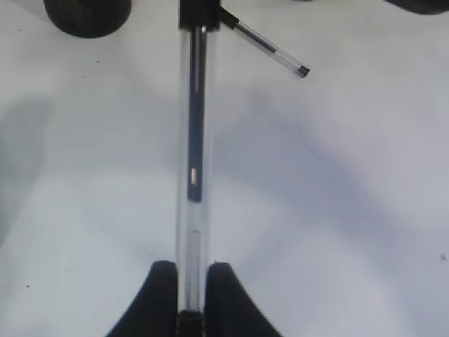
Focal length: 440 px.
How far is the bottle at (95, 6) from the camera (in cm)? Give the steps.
Real size: about 7.5 cm
Endpoints: (45, 6), (130, 6)
Size in pixels = 130 - 45 = 85 px
Distance = focal length * real size / size in pixels = 440 * 7.5 / 85 = 38.8 cm
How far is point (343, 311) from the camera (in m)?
0.346
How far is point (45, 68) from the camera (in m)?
0.397
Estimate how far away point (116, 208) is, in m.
0.357
